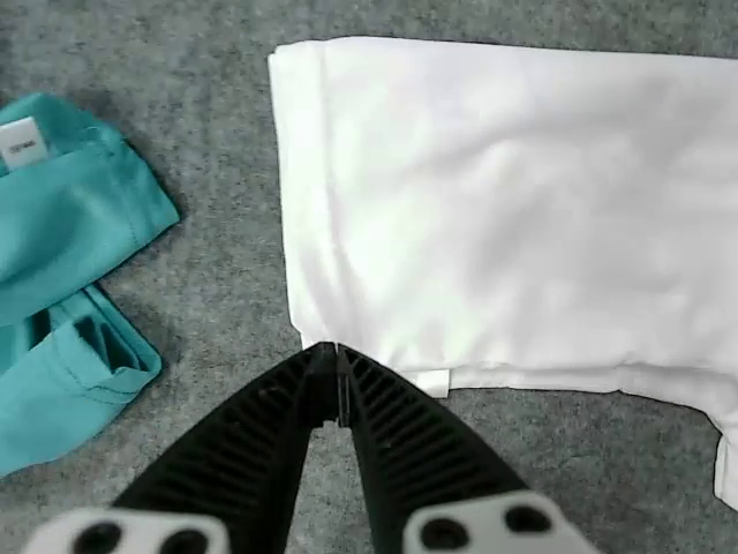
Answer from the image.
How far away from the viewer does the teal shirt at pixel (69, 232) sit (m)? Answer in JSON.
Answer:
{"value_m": 0.203}
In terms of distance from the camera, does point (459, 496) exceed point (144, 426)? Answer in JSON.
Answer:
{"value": false}
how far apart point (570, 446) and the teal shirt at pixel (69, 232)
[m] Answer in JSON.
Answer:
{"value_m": 0.226}
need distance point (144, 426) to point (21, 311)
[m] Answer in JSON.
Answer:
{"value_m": 0.070}
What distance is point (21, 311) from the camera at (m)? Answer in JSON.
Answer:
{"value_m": 0.213}
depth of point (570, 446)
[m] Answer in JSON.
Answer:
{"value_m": 0.232}
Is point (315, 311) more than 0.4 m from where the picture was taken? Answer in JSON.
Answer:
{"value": false}
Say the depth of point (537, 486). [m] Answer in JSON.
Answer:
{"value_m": 0.234}
